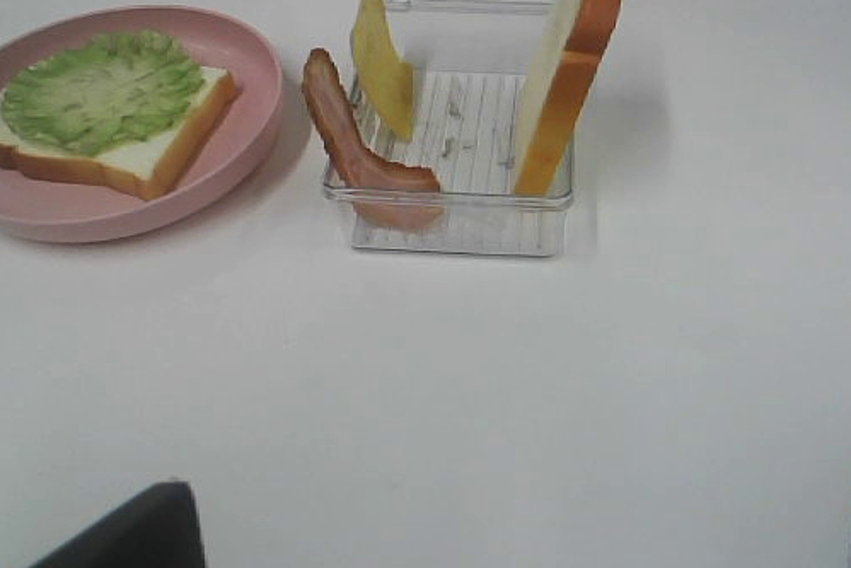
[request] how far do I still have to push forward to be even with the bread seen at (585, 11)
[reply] 13.3 in.
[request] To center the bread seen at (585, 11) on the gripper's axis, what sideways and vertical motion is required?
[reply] Right by 1.6 in, up by 2.3 in.
